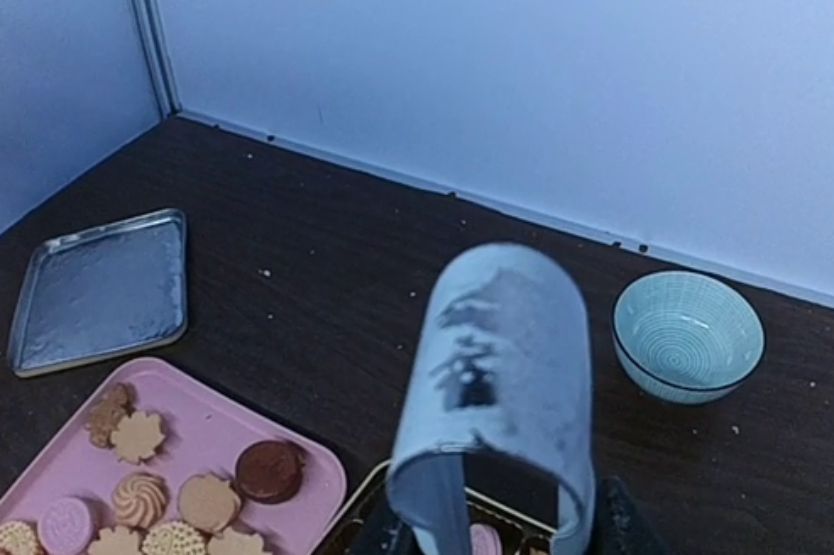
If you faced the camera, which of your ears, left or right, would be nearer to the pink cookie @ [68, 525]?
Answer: Right.
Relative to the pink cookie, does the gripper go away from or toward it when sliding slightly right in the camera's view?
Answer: Away from.
